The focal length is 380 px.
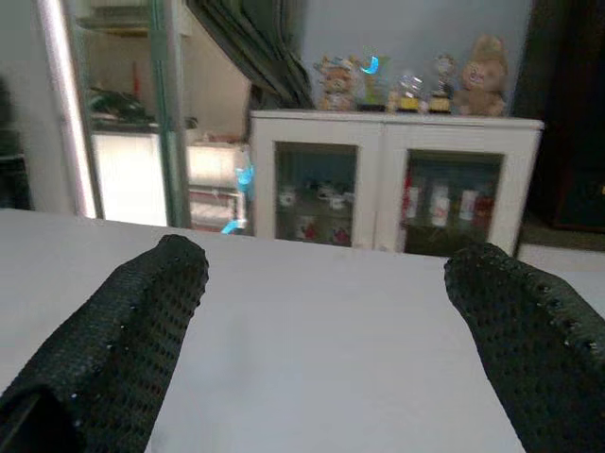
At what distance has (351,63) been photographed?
1.069 m

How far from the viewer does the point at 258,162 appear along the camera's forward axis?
3.321 ft

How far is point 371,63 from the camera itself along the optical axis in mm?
1084

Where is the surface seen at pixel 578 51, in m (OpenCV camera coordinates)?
(0.625, -0.383, 0.841)

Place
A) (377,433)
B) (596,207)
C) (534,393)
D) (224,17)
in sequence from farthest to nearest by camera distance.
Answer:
(224,17) → (596,207) → (377,433) → (534,393)

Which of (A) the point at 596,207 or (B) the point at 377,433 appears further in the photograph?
(A) the point at 596,207

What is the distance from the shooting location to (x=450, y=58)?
1.032 metres

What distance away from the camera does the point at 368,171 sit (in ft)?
3.132

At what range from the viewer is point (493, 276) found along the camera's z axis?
85 millimetres

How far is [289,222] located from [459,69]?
24.88 inches

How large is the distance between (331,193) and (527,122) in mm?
485

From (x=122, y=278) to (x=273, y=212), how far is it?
0.975 metres

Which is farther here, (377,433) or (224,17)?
(224,17)

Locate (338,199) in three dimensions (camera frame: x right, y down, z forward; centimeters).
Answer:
(10.7, -6.1, 102.0)

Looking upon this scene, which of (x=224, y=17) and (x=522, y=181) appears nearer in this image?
(x=522, y=181)

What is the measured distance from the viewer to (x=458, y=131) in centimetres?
87.5

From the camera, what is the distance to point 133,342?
66mm

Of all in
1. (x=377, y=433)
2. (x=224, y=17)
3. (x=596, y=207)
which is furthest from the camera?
(x=224, y=17)

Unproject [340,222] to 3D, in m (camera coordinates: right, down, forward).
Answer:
(0.114, -0.001, 1.039)

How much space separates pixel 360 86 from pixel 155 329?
3.702 feet

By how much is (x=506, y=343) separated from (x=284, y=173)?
3.175 feet

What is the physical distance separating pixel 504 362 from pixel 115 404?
76 mm

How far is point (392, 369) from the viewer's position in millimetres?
303
